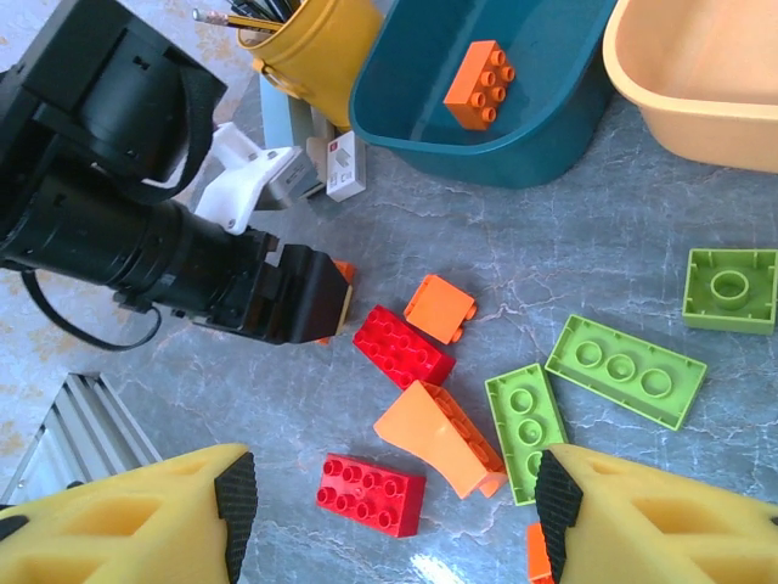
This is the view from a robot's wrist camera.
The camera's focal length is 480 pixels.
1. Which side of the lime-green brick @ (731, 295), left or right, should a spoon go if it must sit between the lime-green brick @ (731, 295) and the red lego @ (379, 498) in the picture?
left
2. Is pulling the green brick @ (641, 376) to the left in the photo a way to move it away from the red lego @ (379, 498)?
no
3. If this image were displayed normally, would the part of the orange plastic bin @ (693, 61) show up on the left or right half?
right
